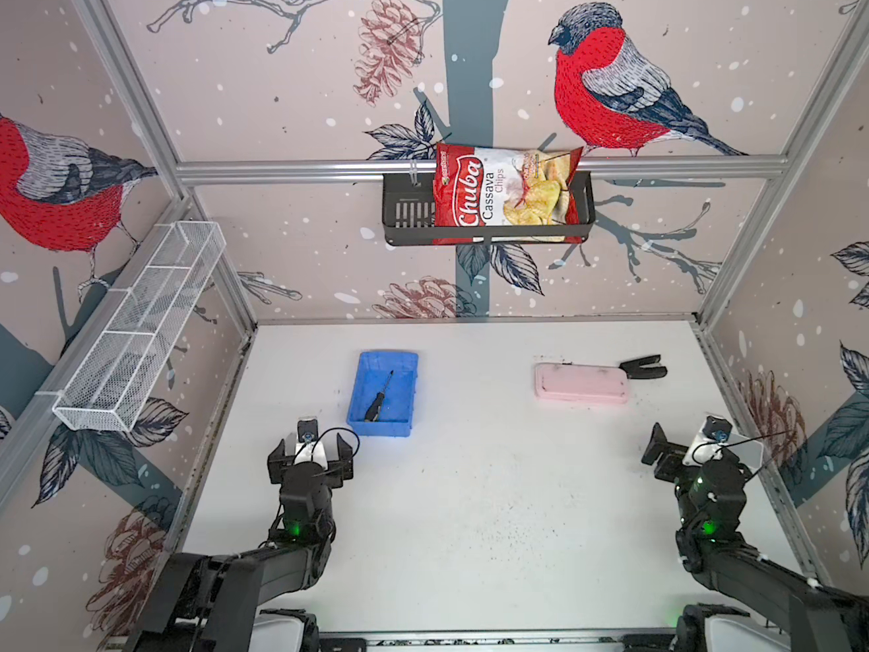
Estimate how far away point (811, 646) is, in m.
0.44
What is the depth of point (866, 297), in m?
0.77
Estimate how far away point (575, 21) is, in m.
0.79
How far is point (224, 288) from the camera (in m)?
1.16
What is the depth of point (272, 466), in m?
0.80
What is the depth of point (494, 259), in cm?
115.0
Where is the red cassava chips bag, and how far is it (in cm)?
(478, 185), 88.6 cm
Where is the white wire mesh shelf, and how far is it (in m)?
(144, 315), 0.814 m
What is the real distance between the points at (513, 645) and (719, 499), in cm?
40.0
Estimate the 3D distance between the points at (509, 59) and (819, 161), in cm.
61.2
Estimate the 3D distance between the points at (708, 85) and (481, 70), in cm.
40.8
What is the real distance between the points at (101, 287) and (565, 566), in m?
0.92
